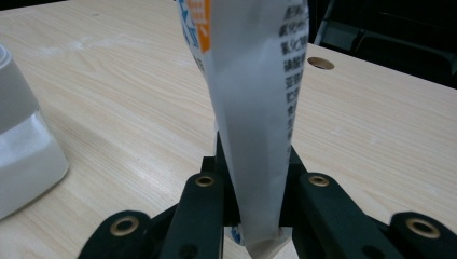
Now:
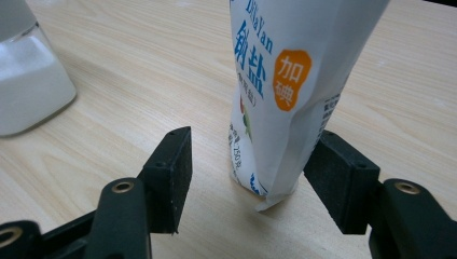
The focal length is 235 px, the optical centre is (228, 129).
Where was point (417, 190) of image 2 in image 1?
on the gripper
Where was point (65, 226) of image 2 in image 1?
on the gripper
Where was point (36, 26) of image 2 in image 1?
[36, 110]
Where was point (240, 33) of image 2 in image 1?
moved
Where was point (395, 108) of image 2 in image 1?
[390, 194]
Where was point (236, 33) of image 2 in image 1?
moved
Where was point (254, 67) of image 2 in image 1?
moved
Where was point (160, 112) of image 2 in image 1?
[157, 194]
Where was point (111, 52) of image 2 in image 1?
[108, 116]
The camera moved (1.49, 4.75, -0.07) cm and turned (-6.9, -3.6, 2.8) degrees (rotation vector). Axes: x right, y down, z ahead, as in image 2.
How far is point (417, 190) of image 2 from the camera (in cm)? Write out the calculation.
Same point in image 1: it moves with the camera, so can't triangulate
Estimated depth ≈ 6.4 cm
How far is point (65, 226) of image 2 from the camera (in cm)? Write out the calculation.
Same point in image 1: it moves with the camera, so can't triangulate
Estimated depth ≈ 6.3 cm
